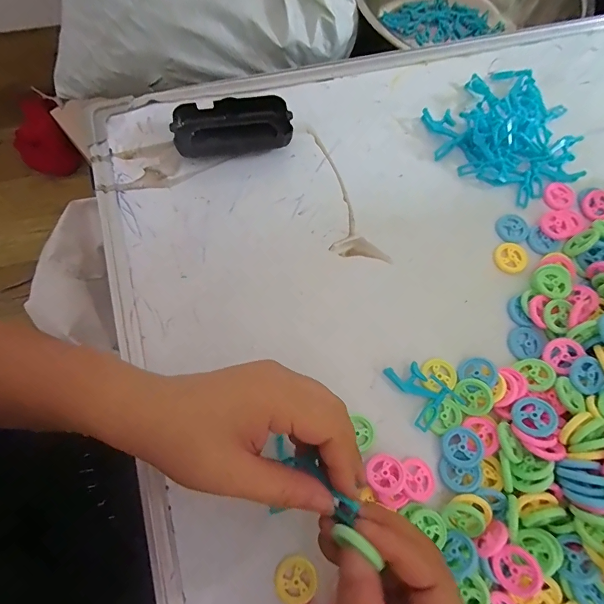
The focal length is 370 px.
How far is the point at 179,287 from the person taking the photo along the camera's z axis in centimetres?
32.1

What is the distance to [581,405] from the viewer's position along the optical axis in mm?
288

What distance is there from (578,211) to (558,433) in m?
0.228

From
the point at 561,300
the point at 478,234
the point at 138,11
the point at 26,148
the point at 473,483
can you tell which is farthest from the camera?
the point at 26,148

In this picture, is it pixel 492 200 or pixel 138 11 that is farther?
pixel 138 11

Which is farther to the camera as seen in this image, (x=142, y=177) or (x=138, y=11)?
(x=138, y=11)

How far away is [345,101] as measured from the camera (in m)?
0.400

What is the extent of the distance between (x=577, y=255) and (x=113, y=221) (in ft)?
1.412

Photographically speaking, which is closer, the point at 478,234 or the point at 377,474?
the point at 377,474

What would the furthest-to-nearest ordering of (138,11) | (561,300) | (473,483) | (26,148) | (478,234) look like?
(26,148), (138,11), (478,234), (561,300), (473,483)

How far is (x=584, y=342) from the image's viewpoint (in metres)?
0.314

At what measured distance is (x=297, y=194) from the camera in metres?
0.358

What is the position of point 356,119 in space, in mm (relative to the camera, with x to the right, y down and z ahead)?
(57, -191, 391)

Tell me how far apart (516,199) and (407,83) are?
0.173 metres

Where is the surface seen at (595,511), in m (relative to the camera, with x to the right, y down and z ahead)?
(0.198, 0.142, 0.251)

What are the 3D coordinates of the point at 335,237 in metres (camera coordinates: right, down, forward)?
(0.031, -0.061, 0.349)

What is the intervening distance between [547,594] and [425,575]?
0.524ft

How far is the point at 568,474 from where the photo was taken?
262 mm

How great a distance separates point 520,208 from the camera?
0.372 meters

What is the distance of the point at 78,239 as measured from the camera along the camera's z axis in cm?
55.3

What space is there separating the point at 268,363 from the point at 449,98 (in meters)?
0.367

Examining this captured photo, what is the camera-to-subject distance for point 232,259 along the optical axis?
1.102ft

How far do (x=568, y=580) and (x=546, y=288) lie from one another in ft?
0.717
